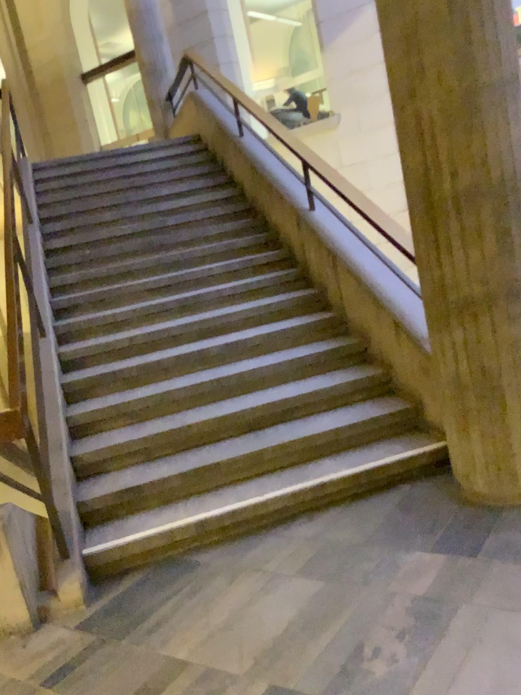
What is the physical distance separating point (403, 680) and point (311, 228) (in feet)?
11.4

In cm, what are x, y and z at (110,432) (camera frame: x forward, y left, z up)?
(391, 87, -49)

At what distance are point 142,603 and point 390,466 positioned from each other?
1.44m

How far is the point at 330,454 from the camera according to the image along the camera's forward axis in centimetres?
371

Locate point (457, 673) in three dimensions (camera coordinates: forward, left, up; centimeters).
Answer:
(203, -60, -100)

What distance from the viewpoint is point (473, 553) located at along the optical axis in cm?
269

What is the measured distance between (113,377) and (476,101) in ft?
8.90

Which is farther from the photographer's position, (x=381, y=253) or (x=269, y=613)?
(x=381, y=253)

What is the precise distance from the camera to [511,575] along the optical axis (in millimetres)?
2476

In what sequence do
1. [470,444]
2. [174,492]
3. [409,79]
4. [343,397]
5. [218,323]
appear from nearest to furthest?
1. [409,79]
2. [470,444]
3. [174,492]
4. [343,397]
5. [218,323]

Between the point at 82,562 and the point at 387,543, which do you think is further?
the point at 82,562

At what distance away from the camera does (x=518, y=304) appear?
2.91 meters

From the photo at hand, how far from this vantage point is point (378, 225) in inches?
157

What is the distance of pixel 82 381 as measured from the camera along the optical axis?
4282 mm

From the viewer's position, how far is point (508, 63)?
2753 mm

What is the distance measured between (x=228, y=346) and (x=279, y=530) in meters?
1.61

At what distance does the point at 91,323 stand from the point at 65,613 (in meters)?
2.37

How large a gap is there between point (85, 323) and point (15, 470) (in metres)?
1.76

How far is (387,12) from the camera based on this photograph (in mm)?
2810

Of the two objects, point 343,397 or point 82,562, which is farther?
point 343,397

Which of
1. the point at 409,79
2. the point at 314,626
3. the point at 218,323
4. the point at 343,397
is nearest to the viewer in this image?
the point at 314,626

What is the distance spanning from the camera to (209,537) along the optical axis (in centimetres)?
332

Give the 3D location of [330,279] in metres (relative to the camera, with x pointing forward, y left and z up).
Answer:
(4.74, -0.49, 0.48)
